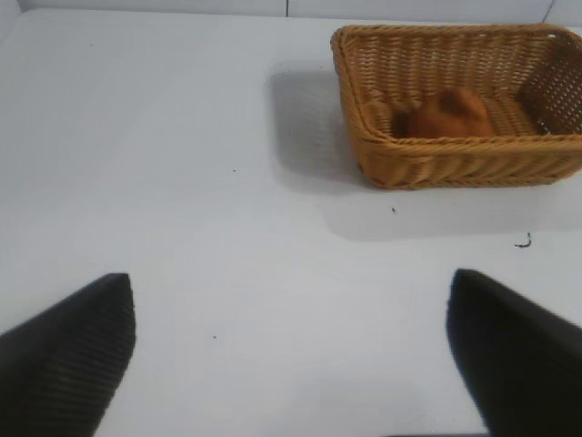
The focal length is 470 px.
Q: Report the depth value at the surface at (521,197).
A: 48.5 centimetres
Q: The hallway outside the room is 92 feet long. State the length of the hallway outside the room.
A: The hallway outside the room is 92 feet long.
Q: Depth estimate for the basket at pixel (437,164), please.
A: 42.7 centimetres
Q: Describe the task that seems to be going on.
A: A gripper seems to be picking up an item from a container or placing one in it.
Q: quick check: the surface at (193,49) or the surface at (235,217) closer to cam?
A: The surface at (235,217)
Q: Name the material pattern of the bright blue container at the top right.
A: It's brown, not blue, with a woven pattern.
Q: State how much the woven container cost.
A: Can't tell from the photo.
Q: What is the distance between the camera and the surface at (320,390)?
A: 35.3 centimetres
